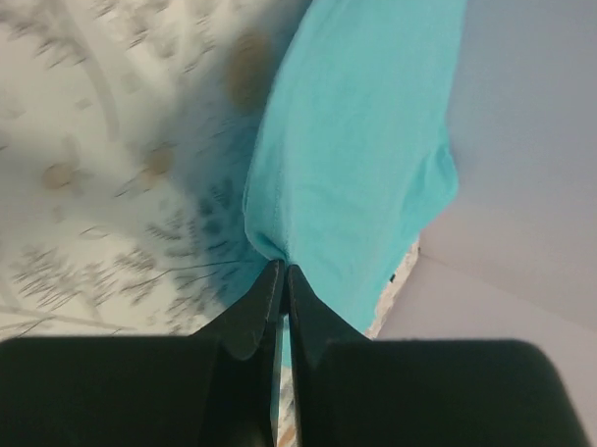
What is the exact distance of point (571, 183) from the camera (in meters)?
0.53

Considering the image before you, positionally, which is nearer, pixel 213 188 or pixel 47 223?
pixel 47 223

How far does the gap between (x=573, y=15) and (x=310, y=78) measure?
30.8 cm

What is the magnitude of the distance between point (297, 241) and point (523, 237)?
0.61 m

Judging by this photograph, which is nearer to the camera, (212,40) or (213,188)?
(212,40)

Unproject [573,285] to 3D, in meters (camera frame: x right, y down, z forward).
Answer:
(0.536, 0.121, 0.758)

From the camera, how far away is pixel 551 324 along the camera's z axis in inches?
35.38

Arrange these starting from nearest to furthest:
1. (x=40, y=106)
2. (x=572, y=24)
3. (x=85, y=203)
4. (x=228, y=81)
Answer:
(x=40, y=106)
(x=85, y=203)
(x=228, y=81)
(x=572, y=24)

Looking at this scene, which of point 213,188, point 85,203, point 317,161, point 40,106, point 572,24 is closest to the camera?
point 40,106

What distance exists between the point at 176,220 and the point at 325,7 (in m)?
0.13

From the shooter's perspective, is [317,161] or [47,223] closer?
[47,223]

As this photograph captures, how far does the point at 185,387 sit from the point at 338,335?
53 millimetres

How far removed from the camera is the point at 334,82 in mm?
216

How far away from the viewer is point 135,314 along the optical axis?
0.602 ft

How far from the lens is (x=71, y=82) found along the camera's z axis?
116 mm

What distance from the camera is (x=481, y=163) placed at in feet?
1.94

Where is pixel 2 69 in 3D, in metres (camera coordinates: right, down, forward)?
(-0.080, -0.042, 0.100)

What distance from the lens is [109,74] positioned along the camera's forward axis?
0.412 ft

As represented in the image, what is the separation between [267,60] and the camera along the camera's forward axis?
0.619 ft

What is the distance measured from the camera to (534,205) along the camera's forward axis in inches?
24.01

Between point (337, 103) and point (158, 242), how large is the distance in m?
0.13

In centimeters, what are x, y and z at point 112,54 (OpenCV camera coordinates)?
(-6.1, -5.6, 12.4)

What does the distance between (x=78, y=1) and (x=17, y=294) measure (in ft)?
0.32
